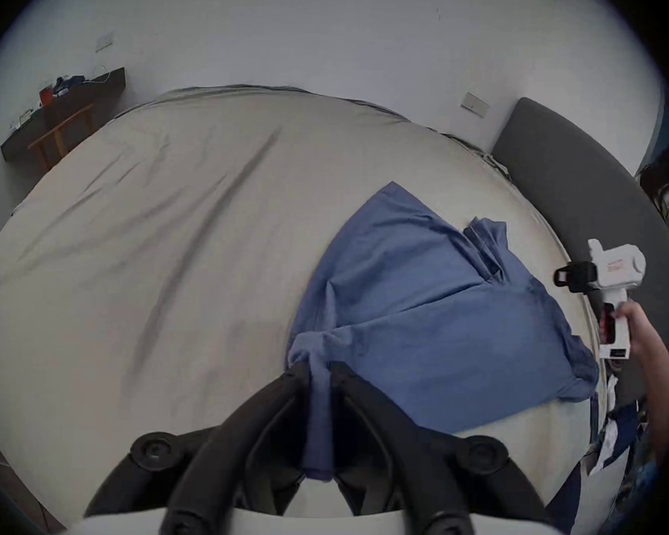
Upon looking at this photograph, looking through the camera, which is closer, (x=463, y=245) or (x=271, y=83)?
(x=463, y=245)

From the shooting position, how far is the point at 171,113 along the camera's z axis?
486 mm

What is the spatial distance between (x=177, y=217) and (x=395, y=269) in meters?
0.30

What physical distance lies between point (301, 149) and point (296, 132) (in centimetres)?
10.5

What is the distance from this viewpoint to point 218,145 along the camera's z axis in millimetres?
377

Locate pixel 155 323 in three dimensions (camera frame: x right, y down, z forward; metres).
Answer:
(-0.174, 0.056, 0.165)

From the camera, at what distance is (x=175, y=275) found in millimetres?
200

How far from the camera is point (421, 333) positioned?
0.691 feet

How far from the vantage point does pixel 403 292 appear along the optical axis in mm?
257

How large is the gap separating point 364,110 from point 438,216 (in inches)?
29.67

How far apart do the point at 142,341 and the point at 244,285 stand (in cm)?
12.4

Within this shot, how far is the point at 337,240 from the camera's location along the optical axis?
0.28 metres

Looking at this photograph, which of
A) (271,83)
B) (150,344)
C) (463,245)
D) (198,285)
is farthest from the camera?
(271,83)

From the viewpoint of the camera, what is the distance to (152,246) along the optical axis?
210mm

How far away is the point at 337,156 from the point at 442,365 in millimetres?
434

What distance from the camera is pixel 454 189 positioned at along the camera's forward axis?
0.52 meters

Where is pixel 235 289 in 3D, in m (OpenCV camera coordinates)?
(-0.103, 0.023, 0.213)

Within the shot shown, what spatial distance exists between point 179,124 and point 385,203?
592 mm

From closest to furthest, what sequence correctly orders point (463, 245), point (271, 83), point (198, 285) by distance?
point (198, 285), point (463, 245), point (271, 83)

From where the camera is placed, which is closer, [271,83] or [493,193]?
[493,193]

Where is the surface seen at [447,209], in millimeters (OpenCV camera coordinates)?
(246, -125, 431)

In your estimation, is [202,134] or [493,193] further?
[493,193]

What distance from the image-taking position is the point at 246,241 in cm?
25.2
